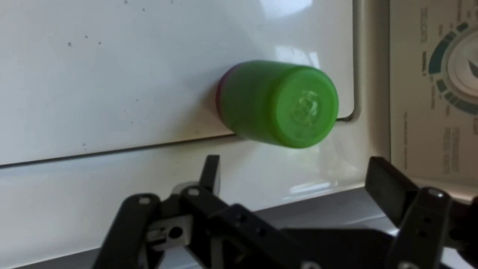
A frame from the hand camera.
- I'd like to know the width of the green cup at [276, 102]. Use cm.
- Around 5.8 cm, I'd say.
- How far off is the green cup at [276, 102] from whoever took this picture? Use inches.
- Around 6.8 in.
